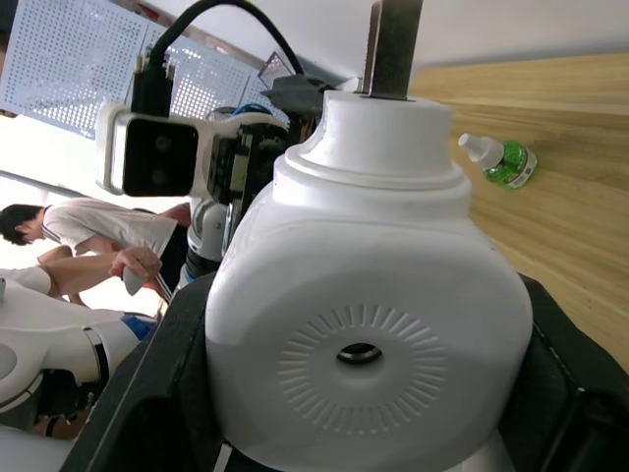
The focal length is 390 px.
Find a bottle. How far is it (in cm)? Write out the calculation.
Location: (507, 162)
Edge pixels: (459, 139), (531, 175)
Span in the image = √((531 − 459)² + (175 − 139)²) = 80 px
Real span ≈ 7.7 cm
Distance = focal length × real span / span in the image = 390 × 7.7 / 80 = 37.5 cm
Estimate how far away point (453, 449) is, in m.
0.073
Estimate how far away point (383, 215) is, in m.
0.062
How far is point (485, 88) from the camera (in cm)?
47.3
